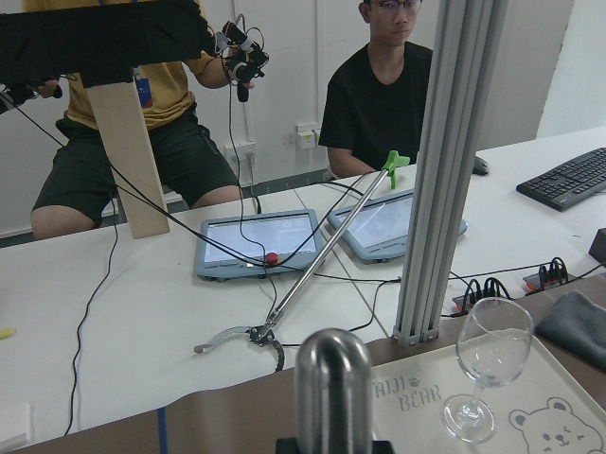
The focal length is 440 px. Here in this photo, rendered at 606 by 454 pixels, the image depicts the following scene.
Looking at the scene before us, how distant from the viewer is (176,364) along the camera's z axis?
817 millimetres

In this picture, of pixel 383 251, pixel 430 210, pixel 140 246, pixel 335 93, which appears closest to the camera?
pixel 430 210

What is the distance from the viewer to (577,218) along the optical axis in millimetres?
1142

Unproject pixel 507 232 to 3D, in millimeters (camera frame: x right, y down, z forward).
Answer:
(513, 7, 1106)

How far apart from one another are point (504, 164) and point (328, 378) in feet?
4.755

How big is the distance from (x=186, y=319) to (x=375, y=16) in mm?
1113

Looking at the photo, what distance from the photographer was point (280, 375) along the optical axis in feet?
2.174

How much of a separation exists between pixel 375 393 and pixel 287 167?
2.213m

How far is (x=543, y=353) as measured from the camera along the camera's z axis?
0.670m

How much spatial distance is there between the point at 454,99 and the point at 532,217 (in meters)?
0.817

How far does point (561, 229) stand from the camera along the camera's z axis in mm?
1110

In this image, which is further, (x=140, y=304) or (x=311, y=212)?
(x=311, y=212)

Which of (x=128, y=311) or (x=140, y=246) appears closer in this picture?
(x=128, y=311)

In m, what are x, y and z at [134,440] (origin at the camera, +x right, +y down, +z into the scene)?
(-0.224, 0.281, 0.585)

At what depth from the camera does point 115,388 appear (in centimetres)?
77.9

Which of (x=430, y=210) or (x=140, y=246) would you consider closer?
(x=430, y=210)

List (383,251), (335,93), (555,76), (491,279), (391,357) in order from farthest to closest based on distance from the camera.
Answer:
(555,76)
(335,93)
(383,251)
(491,279)
(391,357)

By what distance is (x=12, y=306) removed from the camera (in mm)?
955

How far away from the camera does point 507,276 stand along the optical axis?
0.970 m

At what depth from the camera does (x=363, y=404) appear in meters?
0.136

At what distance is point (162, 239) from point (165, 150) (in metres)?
0.406

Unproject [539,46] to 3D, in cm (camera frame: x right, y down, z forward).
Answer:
(115.1, -89.4, 214.3)

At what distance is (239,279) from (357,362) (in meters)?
0.886
